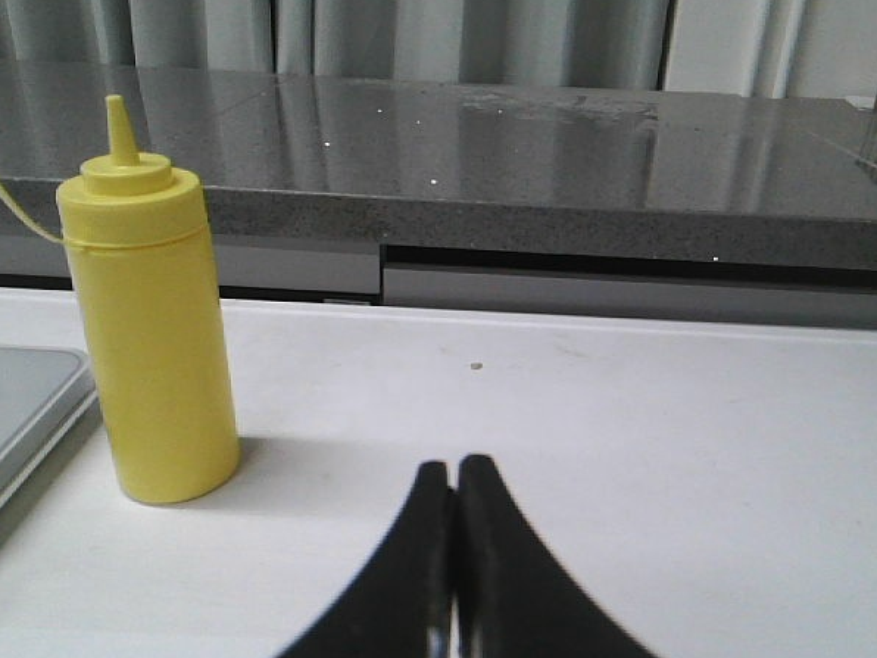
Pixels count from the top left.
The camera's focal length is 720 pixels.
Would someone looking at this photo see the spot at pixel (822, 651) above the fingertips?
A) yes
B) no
B)

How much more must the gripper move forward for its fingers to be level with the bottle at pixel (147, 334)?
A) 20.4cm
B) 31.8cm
A)

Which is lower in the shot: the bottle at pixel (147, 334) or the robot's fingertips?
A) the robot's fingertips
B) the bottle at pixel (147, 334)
A)

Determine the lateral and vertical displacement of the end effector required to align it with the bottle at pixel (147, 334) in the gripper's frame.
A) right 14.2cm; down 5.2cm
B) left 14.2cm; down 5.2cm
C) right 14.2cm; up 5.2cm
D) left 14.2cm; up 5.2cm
B)

